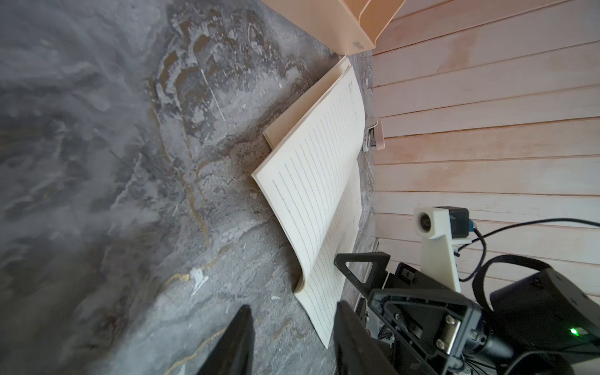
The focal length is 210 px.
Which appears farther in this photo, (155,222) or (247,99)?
(247,99)

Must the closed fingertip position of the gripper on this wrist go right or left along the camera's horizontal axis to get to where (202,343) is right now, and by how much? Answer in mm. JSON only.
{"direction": "left", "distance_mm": 51}

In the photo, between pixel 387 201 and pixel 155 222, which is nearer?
pixel 155 222

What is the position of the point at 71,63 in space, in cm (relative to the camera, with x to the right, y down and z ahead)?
(-7.4, -4.0, 6.9)

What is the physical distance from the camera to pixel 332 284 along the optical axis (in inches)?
11.30

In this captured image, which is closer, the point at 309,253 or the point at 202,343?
the point at 202,343

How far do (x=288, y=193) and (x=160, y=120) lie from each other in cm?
8.1

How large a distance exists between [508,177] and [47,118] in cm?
67.4

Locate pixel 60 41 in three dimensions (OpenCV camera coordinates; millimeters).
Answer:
(-75, -45, 67)

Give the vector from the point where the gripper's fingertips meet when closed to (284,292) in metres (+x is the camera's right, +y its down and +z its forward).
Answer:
(-0.009, 0.034, 0.092)

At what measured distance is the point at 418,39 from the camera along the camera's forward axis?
0.460 metres

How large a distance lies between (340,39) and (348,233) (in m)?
0.251

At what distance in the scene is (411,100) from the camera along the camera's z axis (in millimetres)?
501

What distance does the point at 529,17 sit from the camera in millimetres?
380

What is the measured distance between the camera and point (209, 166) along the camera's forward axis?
0.383ft

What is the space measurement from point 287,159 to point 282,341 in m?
0.152

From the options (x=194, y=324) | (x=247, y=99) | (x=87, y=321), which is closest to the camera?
(x=87, y=321)

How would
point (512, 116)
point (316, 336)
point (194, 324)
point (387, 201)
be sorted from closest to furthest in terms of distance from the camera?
point (194, 324), point (316, 336), point (512, 116), point (387, 201)

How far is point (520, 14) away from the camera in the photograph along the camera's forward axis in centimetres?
38.4

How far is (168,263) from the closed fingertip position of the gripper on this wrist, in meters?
0.062

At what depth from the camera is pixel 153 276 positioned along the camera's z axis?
0.093 metres

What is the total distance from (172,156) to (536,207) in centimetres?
68.1

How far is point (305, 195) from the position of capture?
0.164 m

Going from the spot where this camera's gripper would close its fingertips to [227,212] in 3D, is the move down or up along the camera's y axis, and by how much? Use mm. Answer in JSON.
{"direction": "up", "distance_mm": 39}

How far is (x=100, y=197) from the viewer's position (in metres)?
0.077

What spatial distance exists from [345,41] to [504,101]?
0.423 m

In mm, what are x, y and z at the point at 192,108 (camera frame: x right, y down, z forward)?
(-52, -39, 107)
